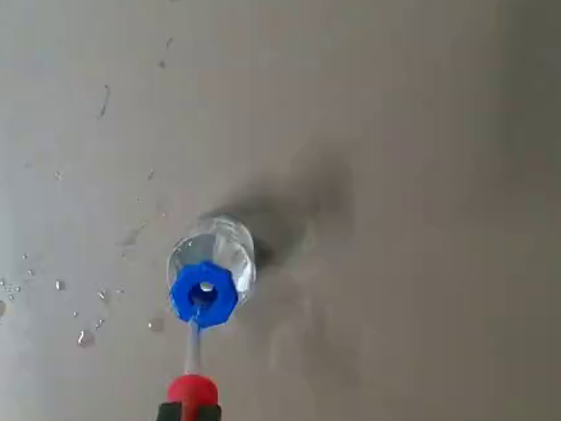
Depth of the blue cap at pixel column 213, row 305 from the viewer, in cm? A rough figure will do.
27 cm
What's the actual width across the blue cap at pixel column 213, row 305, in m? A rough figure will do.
0.03 m
